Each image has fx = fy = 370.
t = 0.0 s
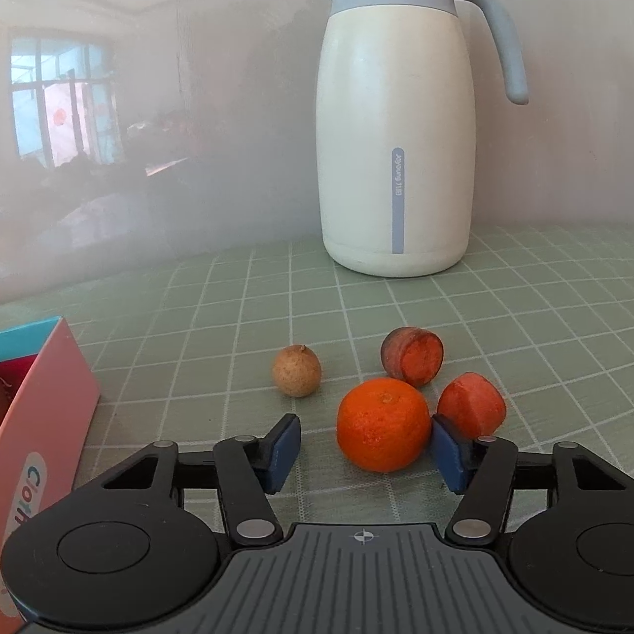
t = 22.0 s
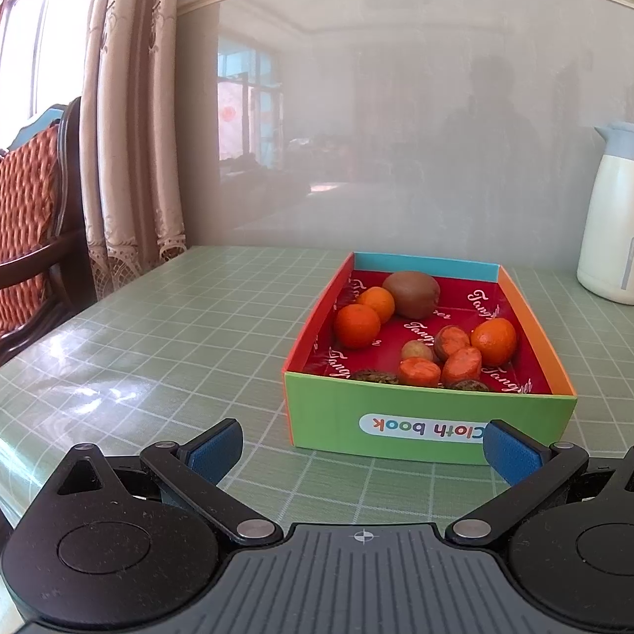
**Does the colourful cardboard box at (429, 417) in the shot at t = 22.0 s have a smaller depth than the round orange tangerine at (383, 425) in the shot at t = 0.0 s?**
No.

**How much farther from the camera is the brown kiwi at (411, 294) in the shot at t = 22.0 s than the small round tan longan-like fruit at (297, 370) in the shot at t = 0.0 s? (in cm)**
18.8cm.

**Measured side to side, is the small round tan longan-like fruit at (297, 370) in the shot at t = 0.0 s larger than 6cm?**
No.

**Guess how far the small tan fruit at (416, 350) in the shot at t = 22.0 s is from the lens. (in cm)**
28.8cm.

